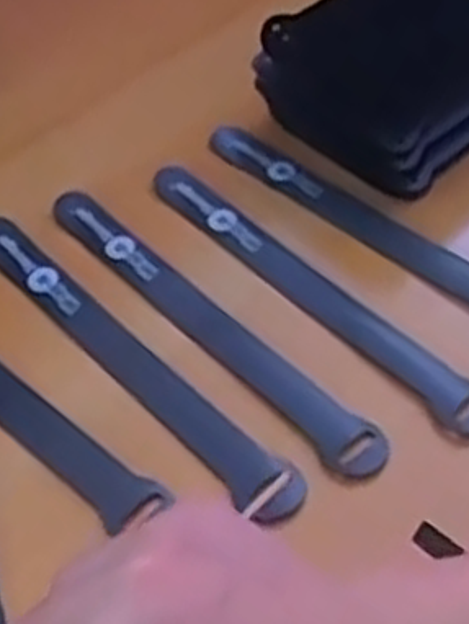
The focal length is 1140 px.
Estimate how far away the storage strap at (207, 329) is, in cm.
47.6
